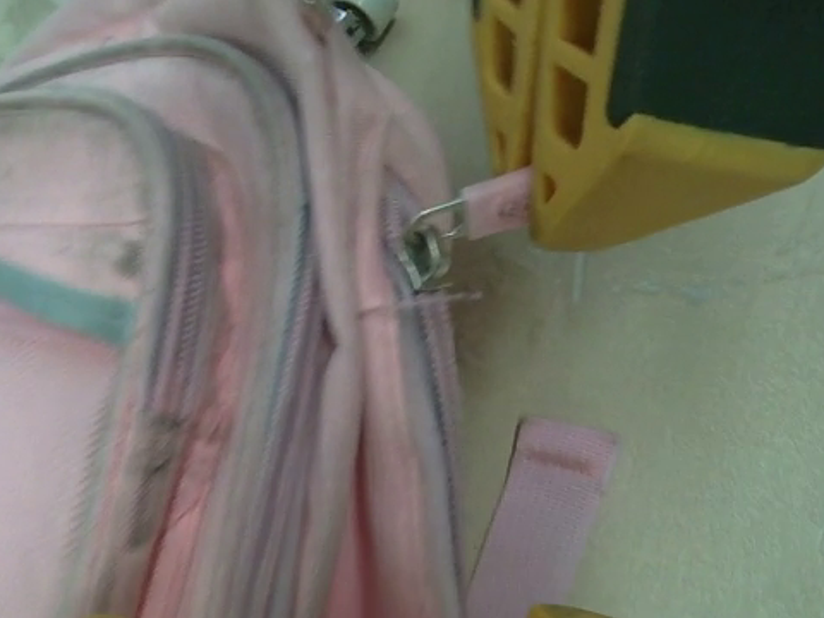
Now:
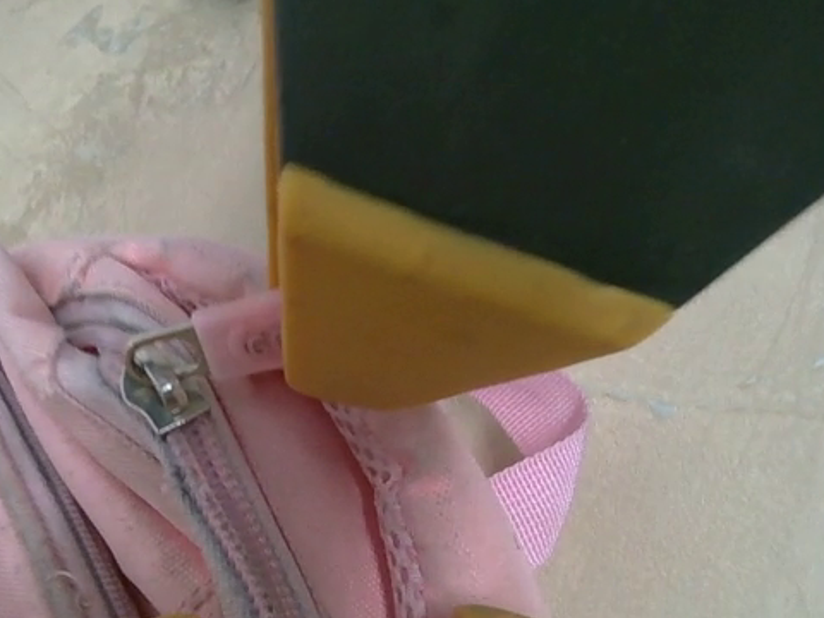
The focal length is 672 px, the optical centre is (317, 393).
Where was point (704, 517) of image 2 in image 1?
[753, 395]
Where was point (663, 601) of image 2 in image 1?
[719, 488]
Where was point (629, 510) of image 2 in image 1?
[671, 402]
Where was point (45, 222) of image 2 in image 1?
hidden
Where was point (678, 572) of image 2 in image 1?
[732, 456]
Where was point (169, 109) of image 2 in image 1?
hidden
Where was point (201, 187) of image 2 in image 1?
hidden
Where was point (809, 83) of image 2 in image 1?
moved
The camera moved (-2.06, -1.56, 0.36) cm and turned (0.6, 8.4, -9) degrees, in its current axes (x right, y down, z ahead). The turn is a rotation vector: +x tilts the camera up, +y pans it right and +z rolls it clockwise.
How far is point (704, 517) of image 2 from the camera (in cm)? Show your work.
Same point in image 1: (753, 395)
Lens distortion: small
Without the rotation = (753, 395) rotated by (-0.6, -8.4, 9) degrees = (619, 457)
Parallax in x = 619 − 704 = -85 px
Pixels from centre = 619 − 317 = 302 px
Depth = (focal length × move right − pixels from centre × move ahead) / parallax = (672 × (-2.06) − 302 × 0.36) / (-85) = (-1384.32 − 108.72) / (-85) = -1493.04 / (-85) = 17.6 cm
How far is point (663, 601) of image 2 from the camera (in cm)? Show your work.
Same point in image 1: (719, 488)
Lens distortion: small
Without the rotation = (719, 488) rotated by (-0.6, -8.4, 9) degrees = (578, 538)
Parallax in x = 578 − 663 = -85 px
Pixels from centre = 578 − 317 = 261 px
Depth = (focal length × move right − pixels from centre × move ahead) / parallax = (672 × (-2.06) − 261 × 0.36) / (-85) = (-1384.32 − 93.96) / (-85) = -1478.28 / (-85) = 17.4 cm
